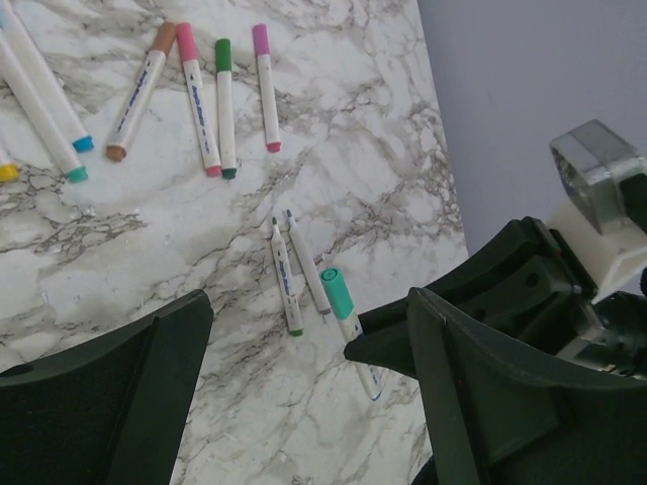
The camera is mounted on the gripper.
Q: Fingertips to the teal cap at x=337, y=292, what's the distance?
A: 67 mm.
